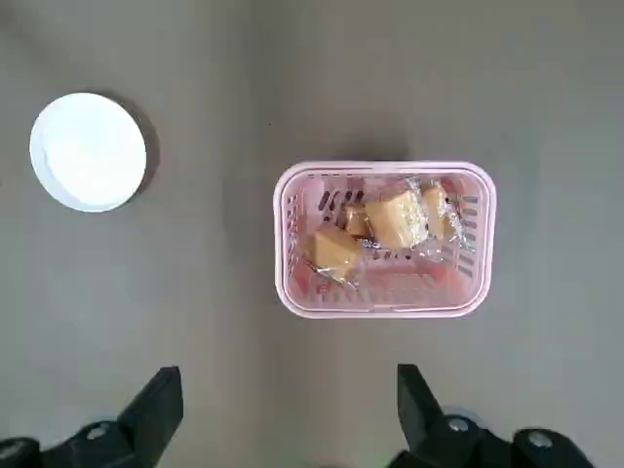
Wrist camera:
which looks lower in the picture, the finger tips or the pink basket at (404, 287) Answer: In the picture, the finger tips appear lower than the pink basket at (404, 287).
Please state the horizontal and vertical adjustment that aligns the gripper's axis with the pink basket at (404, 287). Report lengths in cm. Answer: The alignment correction needed for the pink basket at (404, 287) in the gripper's own frame is 14.6 cm to the right and 7.2 cm down.
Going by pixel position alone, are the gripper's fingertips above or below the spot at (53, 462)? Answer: The gripper's fingertips appear above the spot at (53, 462) in the photo.
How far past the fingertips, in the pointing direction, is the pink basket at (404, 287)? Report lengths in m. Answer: Around 0.416 m to go.
